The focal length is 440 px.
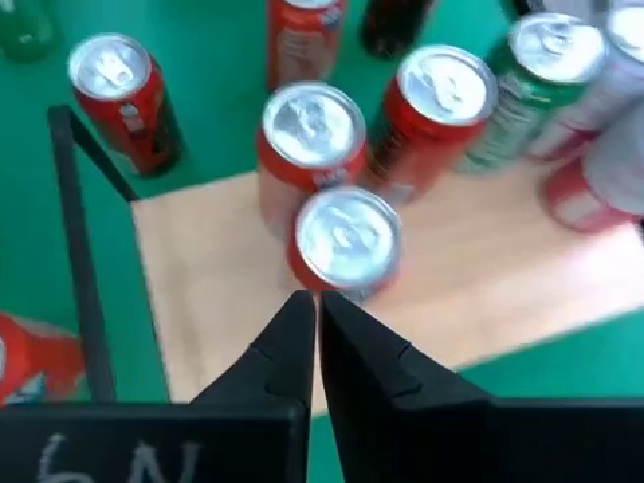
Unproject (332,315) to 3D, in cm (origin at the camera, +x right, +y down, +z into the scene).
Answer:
(0.2, 1.5, 9.0)

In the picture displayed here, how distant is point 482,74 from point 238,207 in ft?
0.650

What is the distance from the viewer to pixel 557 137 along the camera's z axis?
1.175 feet

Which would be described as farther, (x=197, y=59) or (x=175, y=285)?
(x=197, y=59)

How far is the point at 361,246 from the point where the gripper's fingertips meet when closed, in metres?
0.123

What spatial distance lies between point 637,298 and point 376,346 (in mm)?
384

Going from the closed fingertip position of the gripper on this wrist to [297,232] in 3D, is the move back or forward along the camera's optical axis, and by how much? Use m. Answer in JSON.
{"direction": "forward", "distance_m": 0.115}

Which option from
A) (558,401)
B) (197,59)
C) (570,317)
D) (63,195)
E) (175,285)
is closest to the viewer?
(558,401)

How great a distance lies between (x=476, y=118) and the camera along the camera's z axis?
259mm

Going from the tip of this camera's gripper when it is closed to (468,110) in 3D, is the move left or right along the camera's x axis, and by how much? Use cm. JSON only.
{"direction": "right", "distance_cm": 8.4}

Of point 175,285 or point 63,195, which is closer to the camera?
point 63,195

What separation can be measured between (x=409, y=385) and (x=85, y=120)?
0.436 metres

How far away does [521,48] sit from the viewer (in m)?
0.274

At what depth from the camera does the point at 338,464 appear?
0.344 meters

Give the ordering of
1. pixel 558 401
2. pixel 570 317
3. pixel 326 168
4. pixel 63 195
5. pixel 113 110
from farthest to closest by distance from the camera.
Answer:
pixel 570 317 > pixel 113 110 > pixel 326 168 > pixel 63 195 > pixel 558 401

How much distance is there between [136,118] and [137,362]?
0.639ft

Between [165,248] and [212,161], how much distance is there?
11.0 centimetres

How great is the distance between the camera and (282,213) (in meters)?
0.295

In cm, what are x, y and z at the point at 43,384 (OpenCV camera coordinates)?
(-18.3, 9.4, 27.0)

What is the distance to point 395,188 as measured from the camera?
32.9 centimetres

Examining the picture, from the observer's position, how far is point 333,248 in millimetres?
226

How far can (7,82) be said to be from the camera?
40.3 cm

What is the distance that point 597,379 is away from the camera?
39.6 cm

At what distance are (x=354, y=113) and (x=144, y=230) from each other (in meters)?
0.193

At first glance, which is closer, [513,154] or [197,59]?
[513,154]

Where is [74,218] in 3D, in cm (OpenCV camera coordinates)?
(-12.0, -1.1, 20.0)

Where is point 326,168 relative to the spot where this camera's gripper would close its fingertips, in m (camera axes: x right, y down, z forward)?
(0.002, -0.058, 0.129)
